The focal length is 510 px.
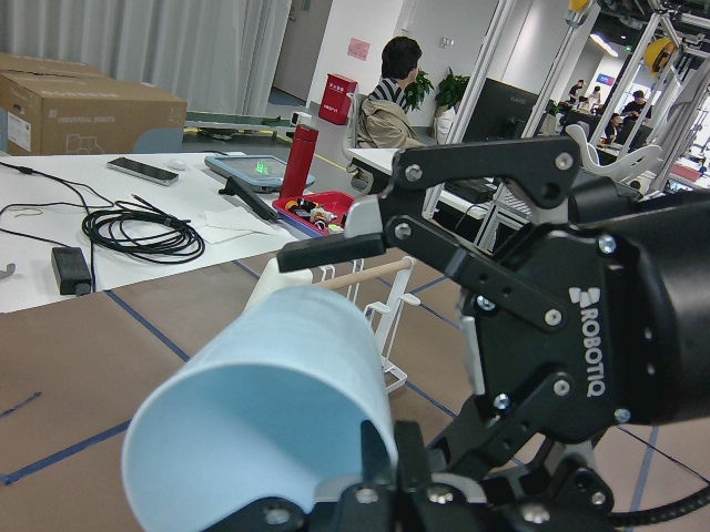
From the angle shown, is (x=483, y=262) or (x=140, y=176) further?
(x=140, y=176)

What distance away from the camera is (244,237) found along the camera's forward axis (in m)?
1.19

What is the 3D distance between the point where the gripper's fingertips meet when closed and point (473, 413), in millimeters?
50

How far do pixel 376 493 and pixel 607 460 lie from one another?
2.482ft

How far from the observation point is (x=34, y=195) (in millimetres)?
1067

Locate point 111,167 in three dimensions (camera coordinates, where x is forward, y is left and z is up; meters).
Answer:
(1.303, 0.624, 0.255)

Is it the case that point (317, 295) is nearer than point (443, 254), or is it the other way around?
point (443, 254)

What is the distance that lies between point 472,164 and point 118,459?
0.49m

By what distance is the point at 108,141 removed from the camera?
285.1cm

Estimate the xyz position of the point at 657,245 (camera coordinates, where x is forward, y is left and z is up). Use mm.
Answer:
(163, -95, 7)

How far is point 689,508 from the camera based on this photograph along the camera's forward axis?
0.19 m

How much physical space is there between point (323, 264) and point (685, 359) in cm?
11.6

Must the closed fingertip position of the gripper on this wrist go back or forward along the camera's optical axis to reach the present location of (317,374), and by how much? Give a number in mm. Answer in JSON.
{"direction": "back", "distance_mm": 28}

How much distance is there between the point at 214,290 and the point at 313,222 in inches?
21.17

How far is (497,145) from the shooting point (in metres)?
0.17

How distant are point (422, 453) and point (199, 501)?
75 millimetres

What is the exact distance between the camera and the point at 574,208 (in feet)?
0.61

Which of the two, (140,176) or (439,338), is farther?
(140,176)

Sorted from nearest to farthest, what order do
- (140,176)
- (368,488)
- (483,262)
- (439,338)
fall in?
1. (368,488)
2. (483,262)
3. (439,338)
4. (140,176)

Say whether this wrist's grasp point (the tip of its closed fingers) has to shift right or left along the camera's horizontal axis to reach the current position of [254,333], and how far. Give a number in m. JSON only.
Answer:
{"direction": "left", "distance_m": 0.044}

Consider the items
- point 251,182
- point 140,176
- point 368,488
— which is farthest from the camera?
point 251,182

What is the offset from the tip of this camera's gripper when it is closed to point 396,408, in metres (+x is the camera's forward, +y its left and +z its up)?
(0.542, -0.041, -0.134)

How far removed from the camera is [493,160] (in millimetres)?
168

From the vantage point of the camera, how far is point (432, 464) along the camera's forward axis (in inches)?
7.59

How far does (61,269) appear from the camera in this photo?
823 millimetres

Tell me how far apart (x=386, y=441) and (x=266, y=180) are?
1.40 metres

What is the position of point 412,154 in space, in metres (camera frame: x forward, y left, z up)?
(0.166, -0.018, 0.037)
